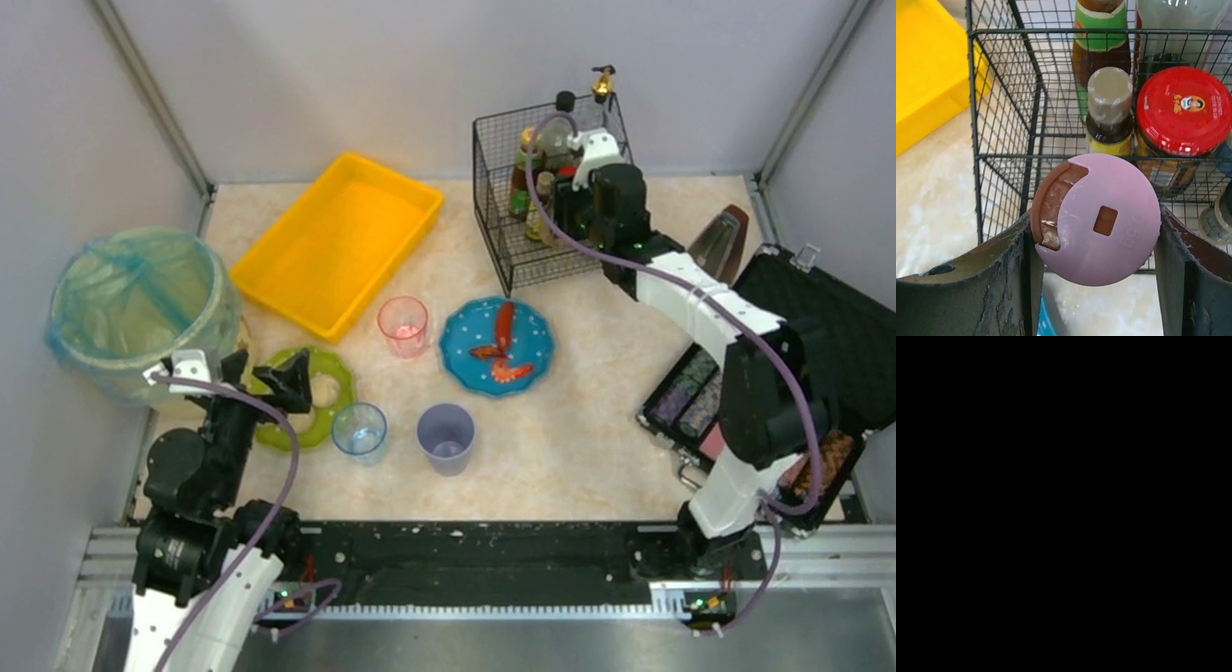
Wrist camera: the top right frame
To grasp the pink-capped jar at pixel (1104, 223), what opening width is needed, in inches?
1.8 inches
What's the camera's distance to the pink-capped jar at pixel (1104, 223), in inches?
4.1 inches
